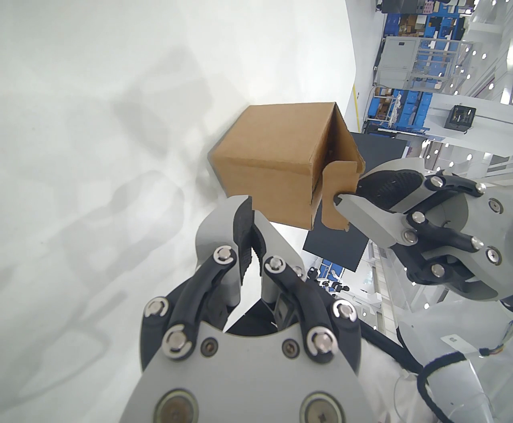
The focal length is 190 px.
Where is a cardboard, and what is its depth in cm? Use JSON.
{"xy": [289, 156], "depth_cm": 13.9}
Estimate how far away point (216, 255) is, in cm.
7.9
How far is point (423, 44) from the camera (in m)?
4.181
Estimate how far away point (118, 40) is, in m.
0.090
